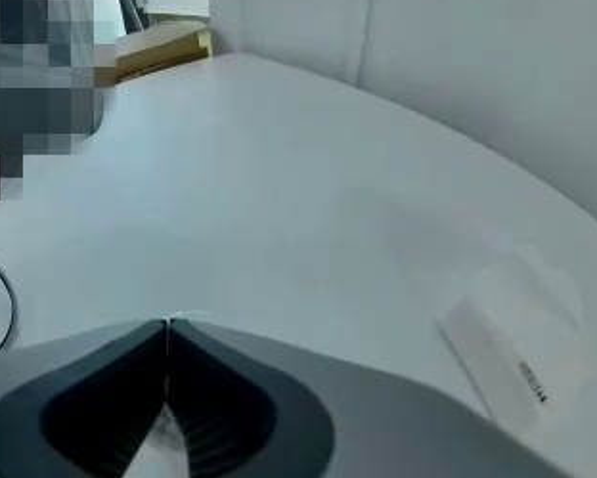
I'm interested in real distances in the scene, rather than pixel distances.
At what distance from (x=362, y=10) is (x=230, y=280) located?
0.482 meters

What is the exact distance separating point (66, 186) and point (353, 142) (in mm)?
354

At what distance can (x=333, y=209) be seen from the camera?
0.935ft

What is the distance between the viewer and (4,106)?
0.161 feet

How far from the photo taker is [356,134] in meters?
0.367

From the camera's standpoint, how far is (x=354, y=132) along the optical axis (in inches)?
14.58

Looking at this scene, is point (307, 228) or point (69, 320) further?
point (307, 228)

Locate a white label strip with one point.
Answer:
(502,360)

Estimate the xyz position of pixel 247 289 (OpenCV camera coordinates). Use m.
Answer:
(-0.037, 0.039, 0.223)

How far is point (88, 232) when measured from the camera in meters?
0.226

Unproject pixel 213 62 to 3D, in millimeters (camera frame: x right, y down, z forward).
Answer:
(-153, -365, 511)

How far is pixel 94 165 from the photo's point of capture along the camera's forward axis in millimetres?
284

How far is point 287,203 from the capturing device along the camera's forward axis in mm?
284

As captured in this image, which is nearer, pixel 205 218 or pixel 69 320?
pixel 69 320

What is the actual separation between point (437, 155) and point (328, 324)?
0.256m

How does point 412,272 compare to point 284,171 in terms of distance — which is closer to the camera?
point 412,272

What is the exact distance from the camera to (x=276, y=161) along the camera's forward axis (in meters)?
0.322

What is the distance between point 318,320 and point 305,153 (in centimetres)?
19.4
